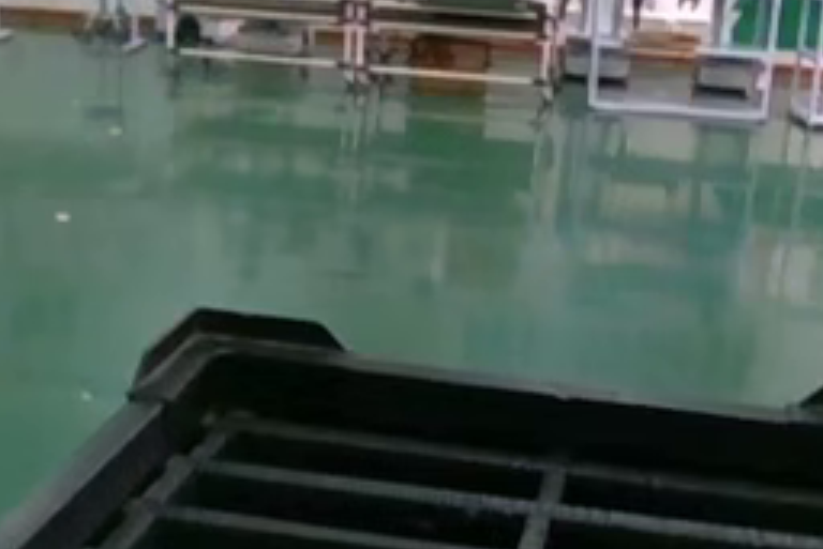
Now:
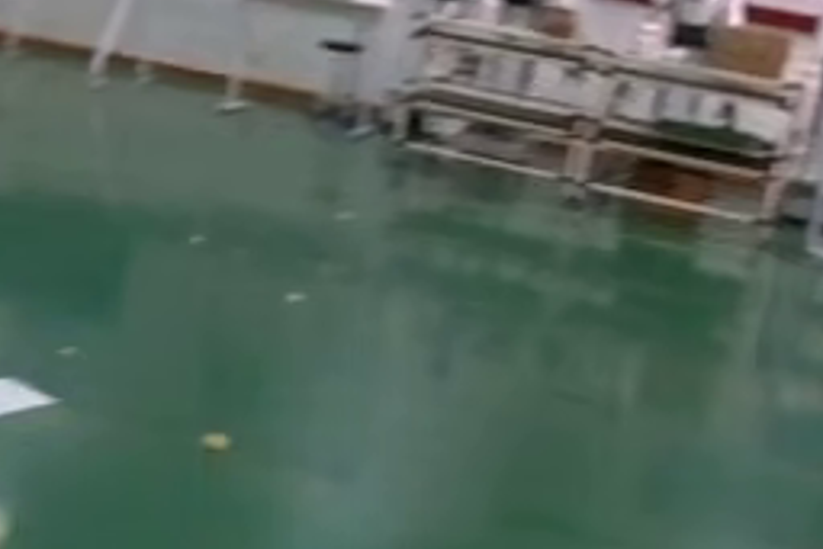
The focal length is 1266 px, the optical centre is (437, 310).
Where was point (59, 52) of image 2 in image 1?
out of view
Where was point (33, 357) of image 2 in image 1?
out of view
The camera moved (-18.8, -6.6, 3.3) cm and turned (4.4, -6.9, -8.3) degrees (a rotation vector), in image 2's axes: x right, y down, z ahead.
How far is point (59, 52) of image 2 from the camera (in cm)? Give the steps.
Same point in image 1: out of view, so can't triangulate
Depth by eye ≈ 738.0 cm
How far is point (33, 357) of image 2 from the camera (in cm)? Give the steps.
Same point in image 1: out of view, so can't triangulate
Depth by eye ≈ 318.9 cm
